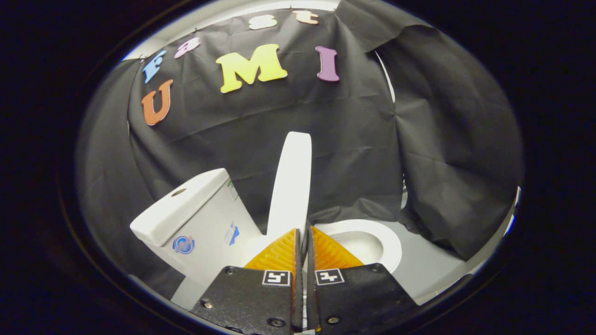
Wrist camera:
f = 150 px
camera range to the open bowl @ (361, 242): 47.4cm
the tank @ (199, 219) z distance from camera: 23.9cm
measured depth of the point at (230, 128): 78.6cm
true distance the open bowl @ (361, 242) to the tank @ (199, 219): 54.4cm
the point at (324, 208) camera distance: 111.4cm
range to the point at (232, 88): 68.7cm
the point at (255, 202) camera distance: 103.3cm
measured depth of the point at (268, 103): 77.2cm
